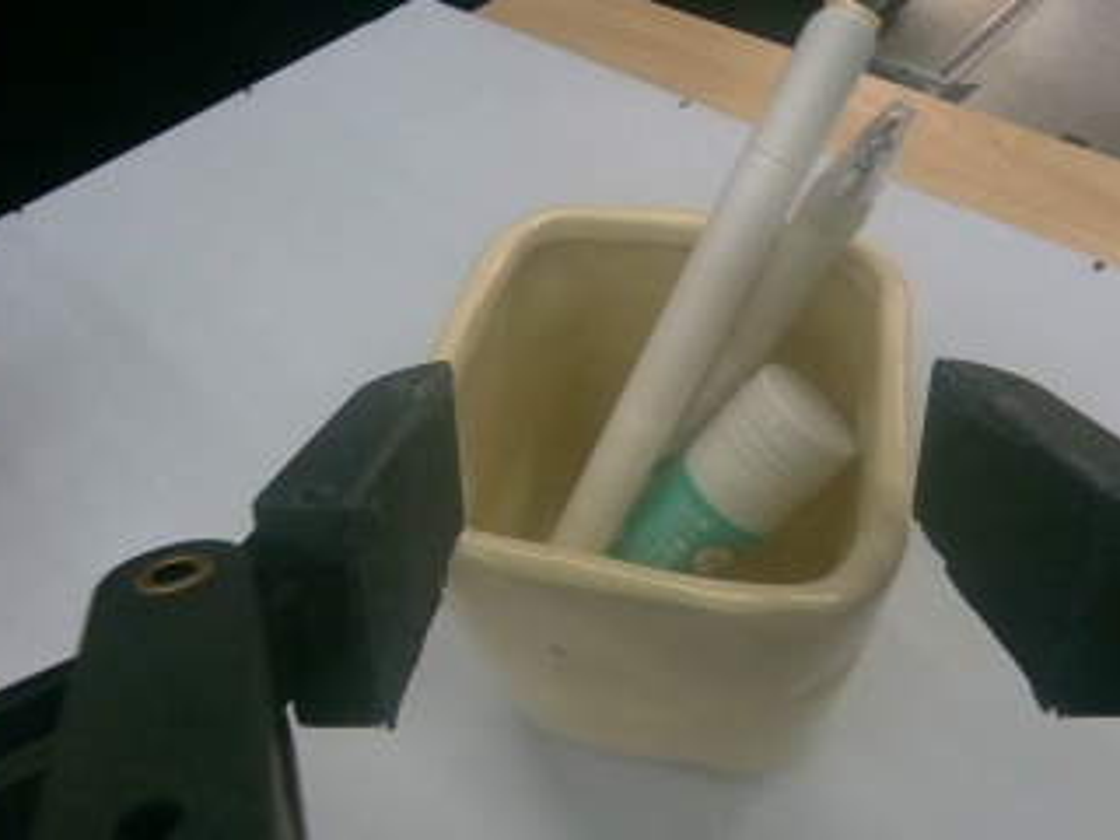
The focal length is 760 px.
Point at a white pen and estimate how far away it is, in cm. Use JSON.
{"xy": [719, 278], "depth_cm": 14.0}
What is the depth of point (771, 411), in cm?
14.8
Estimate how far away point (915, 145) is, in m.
0.374
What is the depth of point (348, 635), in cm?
7.2
